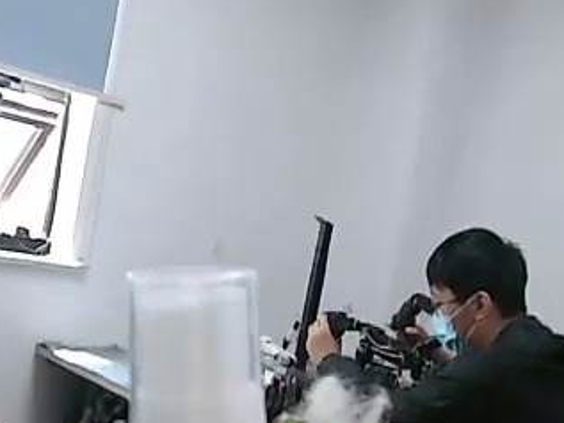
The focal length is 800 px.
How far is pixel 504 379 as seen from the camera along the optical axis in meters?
1.63

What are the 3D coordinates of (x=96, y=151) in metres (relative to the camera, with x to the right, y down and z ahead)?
(-0.617, -0.199, 2.666)

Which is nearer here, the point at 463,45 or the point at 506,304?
the point at 506,304

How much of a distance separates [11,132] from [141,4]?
61.5cm

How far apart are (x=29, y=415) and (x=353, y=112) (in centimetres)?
175.2

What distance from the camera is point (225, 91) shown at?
2973mm

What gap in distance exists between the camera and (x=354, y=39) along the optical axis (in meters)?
3.33

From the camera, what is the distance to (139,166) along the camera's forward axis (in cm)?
277.6

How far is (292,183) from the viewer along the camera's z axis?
318.3 centimetres

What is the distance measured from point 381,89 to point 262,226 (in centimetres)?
73.8

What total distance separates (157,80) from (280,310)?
1012mm

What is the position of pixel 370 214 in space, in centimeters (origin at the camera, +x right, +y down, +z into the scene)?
(35.3, 1.3, 325.0)

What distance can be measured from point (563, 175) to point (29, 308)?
1901 mm

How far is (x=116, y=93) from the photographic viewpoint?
106.14 inches

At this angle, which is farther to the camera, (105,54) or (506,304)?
(105,54)

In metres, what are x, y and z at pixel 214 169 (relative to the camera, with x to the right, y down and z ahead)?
(-0.249, -0.154, 2.966)

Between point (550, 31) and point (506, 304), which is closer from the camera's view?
point (506, 304)

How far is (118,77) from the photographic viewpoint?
2.70m

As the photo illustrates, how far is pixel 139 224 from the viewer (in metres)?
2.79

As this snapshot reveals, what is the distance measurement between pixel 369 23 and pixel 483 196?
33.35 inches

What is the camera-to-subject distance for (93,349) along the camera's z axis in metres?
2.66
